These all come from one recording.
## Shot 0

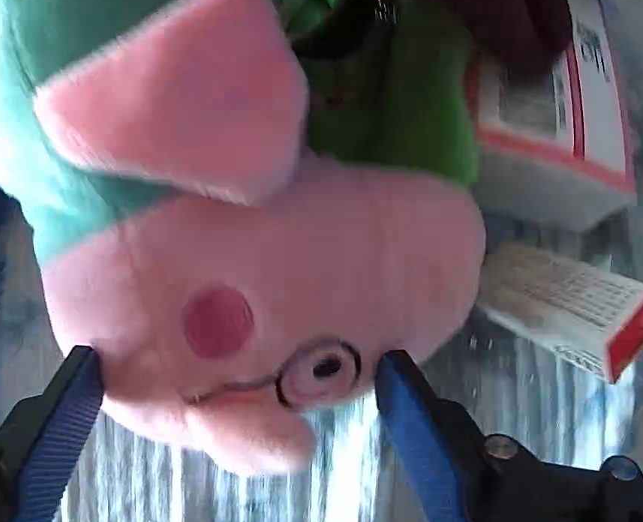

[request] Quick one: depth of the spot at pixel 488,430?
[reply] Approx. 6.8 inches.
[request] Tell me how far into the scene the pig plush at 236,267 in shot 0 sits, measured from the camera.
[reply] Approx. 4.1 inches.
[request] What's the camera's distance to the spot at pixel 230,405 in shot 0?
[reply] Approx. 4.2 inches.
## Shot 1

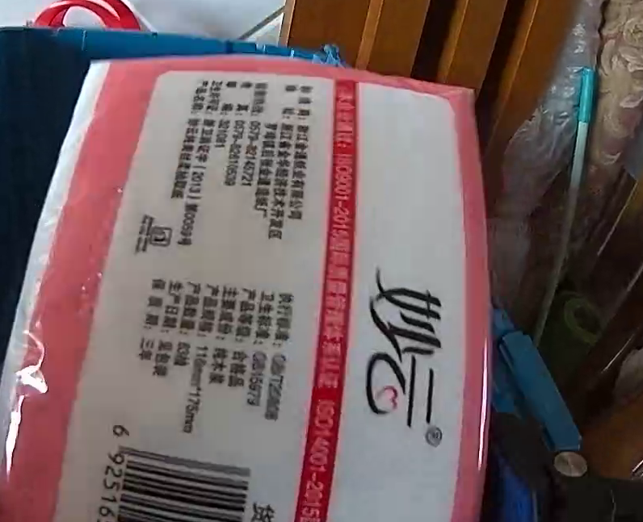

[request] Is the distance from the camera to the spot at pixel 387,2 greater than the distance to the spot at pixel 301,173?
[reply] Yep.
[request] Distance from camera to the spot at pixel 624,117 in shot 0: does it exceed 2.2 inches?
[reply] Yep.
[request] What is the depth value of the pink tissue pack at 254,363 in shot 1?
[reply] Approx. 3.0 inches.
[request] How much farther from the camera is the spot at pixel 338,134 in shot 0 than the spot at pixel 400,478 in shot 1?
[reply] 2.1 inches.
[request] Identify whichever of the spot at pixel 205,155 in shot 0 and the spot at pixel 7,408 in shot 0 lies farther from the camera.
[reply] The spot at pixel 7,408 in shot 0.
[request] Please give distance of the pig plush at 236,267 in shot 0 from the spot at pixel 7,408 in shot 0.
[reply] Approx. 5.8 inches.
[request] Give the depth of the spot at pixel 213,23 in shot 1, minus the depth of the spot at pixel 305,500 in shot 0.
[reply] 23.7 inches.
